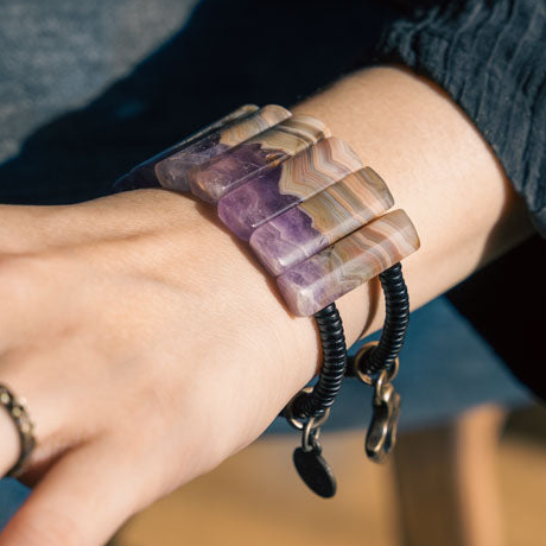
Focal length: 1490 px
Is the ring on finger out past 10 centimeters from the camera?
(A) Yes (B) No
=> A
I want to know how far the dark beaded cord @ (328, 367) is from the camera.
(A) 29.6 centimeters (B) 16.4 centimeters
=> A
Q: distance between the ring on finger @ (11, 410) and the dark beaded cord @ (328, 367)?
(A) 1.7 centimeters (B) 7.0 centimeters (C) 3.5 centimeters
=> B
